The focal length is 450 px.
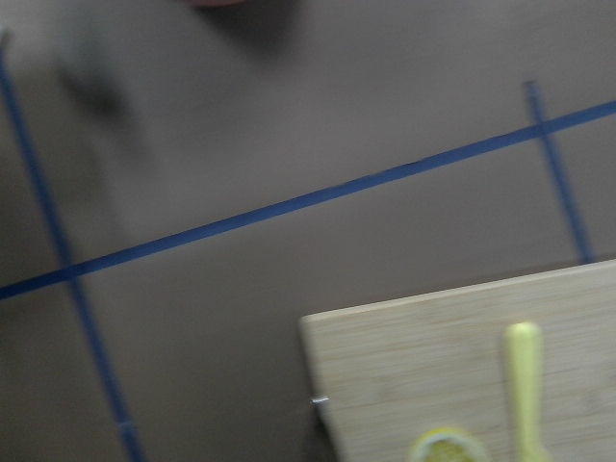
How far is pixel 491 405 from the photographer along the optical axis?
34.6cm

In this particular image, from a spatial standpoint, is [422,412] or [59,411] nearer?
[422,412]

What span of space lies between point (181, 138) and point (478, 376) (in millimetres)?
300

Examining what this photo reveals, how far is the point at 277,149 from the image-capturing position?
1.167 ft

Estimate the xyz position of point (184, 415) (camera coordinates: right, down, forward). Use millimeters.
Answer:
(-100, 147, 362)

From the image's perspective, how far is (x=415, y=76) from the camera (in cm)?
34.8

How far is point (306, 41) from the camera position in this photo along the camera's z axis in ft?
1.159

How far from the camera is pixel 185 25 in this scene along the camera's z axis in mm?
359

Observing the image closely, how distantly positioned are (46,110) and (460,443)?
0.425 m

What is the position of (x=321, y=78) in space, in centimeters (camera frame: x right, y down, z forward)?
(1.1, -12.2, 35.3)

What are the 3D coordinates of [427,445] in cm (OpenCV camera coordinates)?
(9.2, 16.4, 34.6)

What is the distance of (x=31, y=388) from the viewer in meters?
0.372

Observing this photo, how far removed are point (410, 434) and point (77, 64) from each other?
39.7 cm

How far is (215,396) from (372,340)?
13.4cm

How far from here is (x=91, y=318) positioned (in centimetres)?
36.7

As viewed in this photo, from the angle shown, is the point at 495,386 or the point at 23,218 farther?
the point at 23,218

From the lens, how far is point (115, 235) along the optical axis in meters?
0.365

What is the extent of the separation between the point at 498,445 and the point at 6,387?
402 millimetres

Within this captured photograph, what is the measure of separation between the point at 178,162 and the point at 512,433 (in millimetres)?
338

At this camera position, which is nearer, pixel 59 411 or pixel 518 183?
pixel 518 183

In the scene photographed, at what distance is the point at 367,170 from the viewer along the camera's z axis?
0.352m
